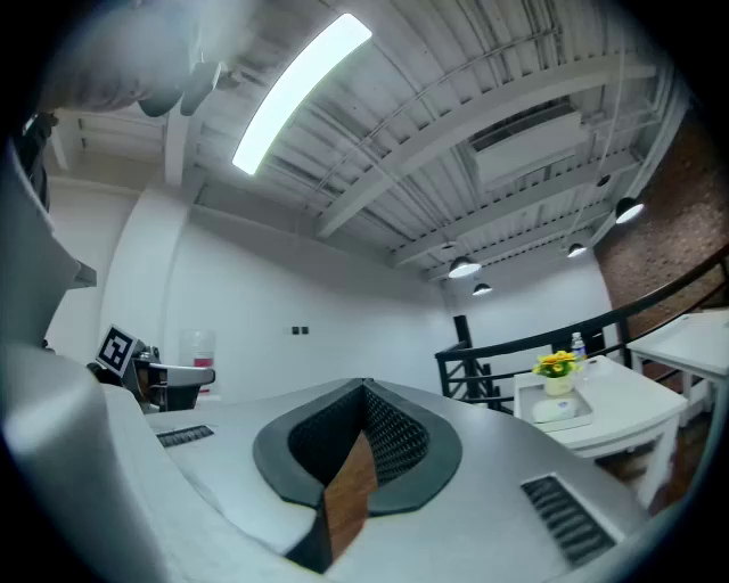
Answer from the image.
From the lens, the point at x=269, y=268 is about 2.44 m away.
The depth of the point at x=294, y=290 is 2.58 m.
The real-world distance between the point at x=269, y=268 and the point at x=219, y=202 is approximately 1.41 m.
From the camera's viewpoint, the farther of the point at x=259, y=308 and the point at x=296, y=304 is the point at x=296, y=304.
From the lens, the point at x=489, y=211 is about 3.09 m away.
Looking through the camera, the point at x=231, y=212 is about 2.20 m away.
